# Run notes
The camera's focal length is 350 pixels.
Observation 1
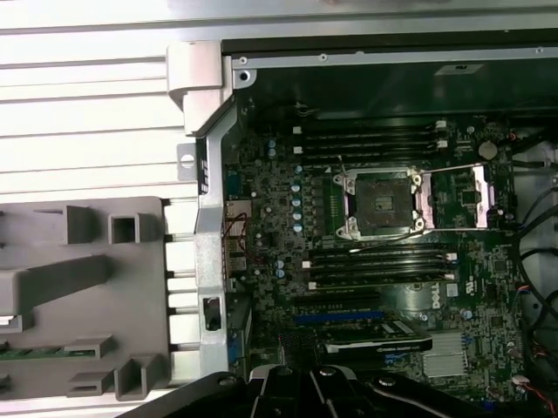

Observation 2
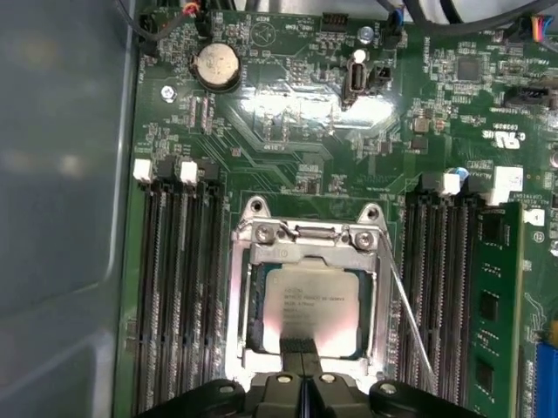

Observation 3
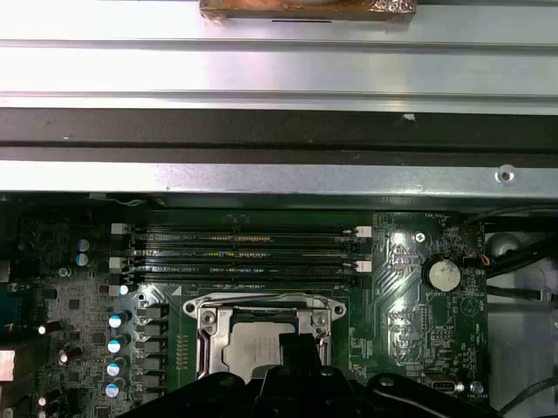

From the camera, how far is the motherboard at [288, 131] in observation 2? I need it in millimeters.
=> Roughly 168mm
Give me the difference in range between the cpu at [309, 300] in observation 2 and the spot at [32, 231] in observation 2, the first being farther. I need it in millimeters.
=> Roughly 50mm
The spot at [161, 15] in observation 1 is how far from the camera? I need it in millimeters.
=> Roughly 384mm
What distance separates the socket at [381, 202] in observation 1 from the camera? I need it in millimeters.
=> Roughly 361mm
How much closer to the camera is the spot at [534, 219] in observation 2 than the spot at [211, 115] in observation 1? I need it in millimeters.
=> 47mm
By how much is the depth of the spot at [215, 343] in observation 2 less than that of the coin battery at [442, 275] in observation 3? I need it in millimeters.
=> 52mm
